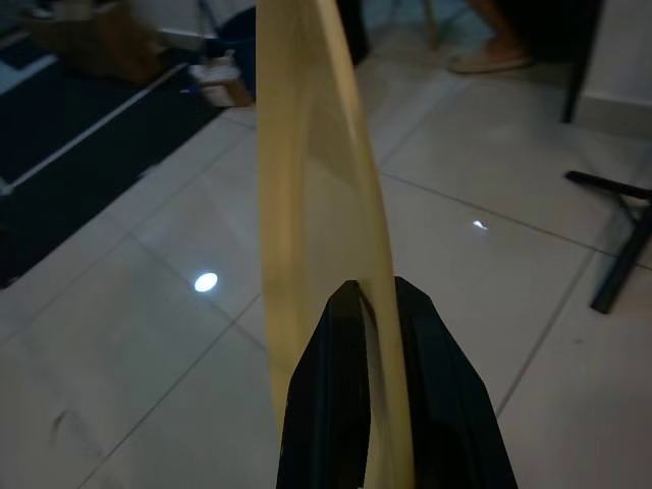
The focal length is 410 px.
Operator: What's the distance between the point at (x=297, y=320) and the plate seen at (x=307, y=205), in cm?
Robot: approx. 5.7 cm
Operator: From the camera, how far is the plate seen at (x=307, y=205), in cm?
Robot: approx. 16.8 cm
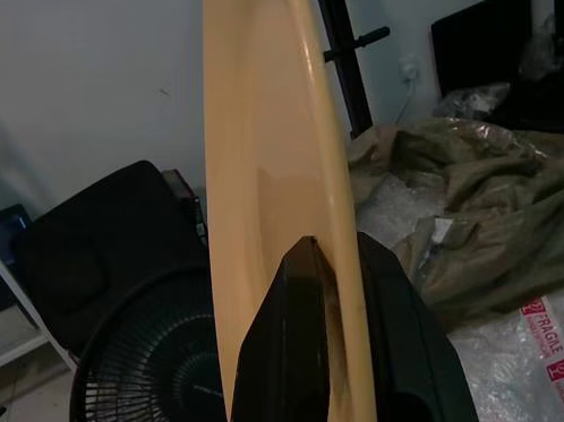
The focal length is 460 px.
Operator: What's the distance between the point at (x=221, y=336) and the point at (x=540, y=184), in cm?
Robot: approx. 72.8 cm
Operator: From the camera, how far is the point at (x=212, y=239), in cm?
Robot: approx. 22.1 cm
